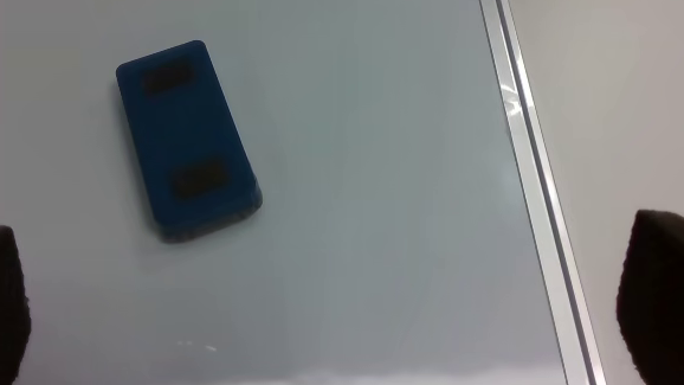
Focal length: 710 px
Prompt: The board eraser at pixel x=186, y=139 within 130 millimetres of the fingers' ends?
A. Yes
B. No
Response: B

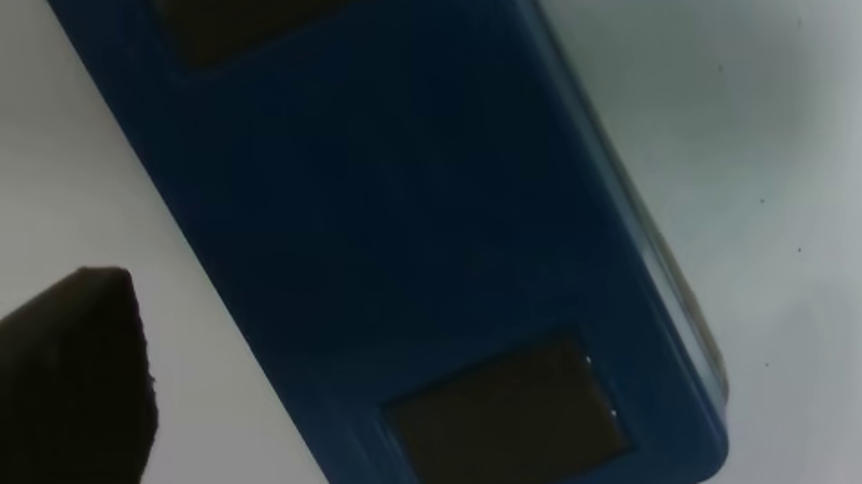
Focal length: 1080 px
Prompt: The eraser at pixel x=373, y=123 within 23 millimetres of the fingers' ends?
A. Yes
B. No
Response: B

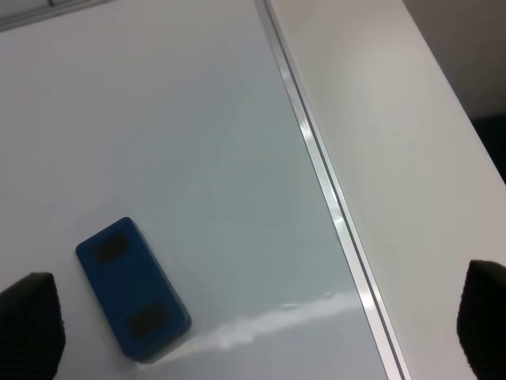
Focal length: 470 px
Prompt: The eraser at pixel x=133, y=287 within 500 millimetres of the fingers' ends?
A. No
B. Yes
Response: B

